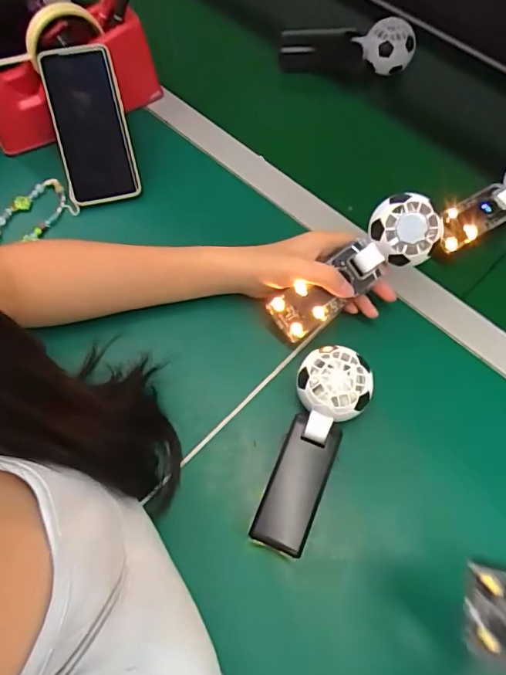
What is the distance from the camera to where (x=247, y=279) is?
0.454 meters

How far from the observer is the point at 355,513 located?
0.408 metres

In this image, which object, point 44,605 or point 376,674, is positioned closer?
point 44,605

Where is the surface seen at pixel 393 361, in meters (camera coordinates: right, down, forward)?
(0.132, 0.023, 0.457)

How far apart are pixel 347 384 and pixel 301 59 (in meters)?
0.491

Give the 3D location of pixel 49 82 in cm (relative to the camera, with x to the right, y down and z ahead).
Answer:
(-21.7, -27.2, 52.1)

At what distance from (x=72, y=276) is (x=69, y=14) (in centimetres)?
29.6

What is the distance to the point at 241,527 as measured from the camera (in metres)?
0.397

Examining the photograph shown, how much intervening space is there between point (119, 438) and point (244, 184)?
1.155ft

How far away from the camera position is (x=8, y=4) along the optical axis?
2.017 feet

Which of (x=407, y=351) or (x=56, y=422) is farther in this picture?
(x=407, y=351)

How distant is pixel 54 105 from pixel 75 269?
7.66 inches

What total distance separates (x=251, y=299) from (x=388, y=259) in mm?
136

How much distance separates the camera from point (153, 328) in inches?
19.30

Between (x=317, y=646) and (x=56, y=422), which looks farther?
(x=317, y=646)

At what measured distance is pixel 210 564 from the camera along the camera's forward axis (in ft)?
1.261

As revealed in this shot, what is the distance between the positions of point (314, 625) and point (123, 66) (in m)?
0.612

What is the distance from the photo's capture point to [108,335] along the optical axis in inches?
19.17

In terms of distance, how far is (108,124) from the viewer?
0.540m

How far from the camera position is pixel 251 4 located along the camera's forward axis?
1.018 m

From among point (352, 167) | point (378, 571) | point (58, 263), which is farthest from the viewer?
point (352, 167)

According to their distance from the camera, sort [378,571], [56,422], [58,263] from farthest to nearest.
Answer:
1. [58,263]
2. [378,571]
3. [56,422]

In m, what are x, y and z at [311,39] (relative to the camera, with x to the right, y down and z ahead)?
(0.077, -0.394, 0.646)
